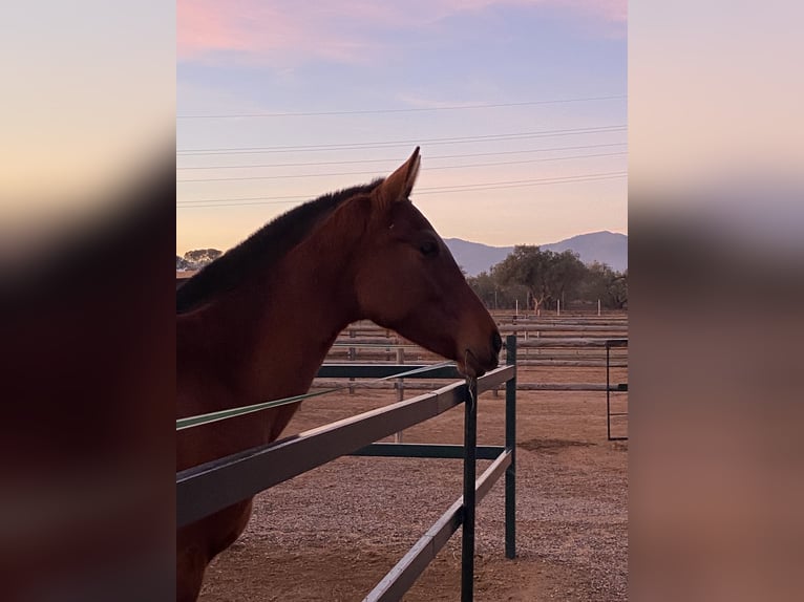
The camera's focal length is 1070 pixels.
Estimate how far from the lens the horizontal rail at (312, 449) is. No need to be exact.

Approx. 344cm

